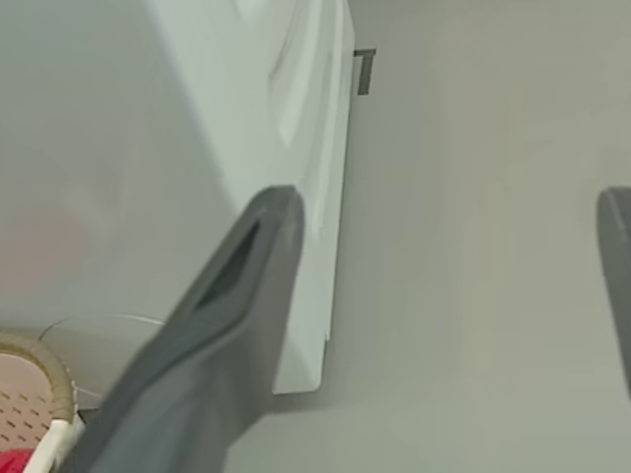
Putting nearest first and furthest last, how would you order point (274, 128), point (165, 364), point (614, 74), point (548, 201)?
point (165, 364), point (274, 128), point (548, 201), point (614, 74)

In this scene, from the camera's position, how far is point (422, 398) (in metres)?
0.509

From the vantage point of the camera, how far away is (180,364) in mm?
77

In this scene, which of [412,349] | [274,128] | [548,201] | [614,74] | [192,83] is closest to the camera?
[192,83]

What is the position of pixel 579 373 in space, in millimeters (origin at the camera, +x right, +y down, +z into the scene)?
(174, 91, 495)

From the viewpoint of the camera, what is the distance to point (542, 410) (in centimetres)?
48.4

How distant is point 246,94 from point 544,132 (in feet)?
1.176

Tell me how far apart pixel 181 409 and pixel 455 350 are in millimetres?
472

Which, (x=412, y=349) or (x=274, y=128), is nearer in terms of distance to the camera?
(x=274, y=128)

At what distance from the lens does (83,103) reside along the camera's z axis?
323 mm

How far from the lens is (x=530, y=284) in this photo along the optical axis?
0.549m

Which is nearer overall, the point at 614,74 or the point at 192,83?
the point at 192,83

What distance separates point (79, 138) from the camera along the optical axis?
0.338 m

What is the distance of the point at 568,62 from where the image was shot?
711 mm

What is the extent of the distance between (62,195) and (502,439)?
0.973 feet

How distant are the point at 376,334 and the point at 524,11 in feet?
1.406

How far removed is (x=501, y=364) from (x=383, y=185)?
201mm

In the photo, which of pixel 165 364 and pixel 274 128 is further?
pixel 274 128

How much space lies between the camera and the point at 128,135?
33.5cm

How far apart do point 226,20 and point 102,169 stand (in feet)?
0.294

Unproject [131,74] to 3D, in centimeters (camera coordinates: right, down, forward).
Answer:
(-7.4, -6.5, 30.9)

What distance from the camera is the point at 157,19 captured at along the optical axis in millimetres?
290

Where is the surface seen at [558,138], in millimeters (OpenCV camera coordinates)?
(213, -84, 644)
